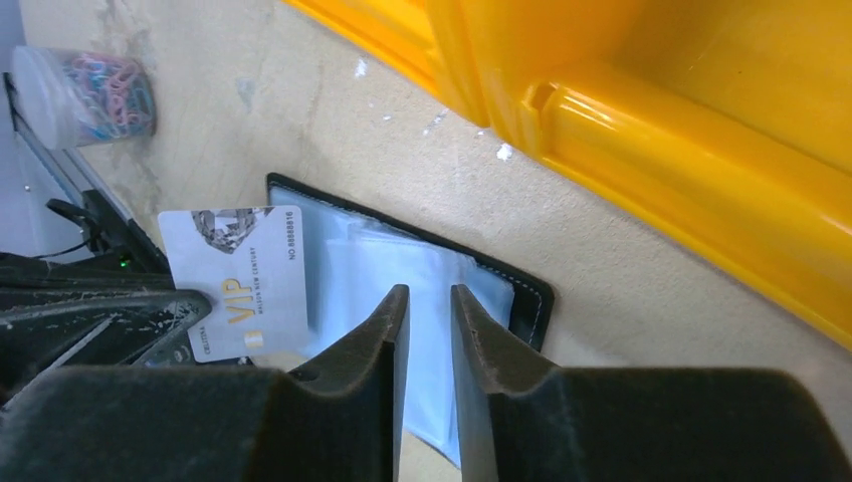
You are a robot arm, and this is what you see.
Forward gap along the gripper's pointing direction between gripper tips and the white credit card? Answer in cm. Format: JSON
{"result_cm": 3.3}
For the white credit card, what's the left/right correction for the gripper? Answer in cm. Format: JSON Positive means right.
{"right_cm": -8.3}
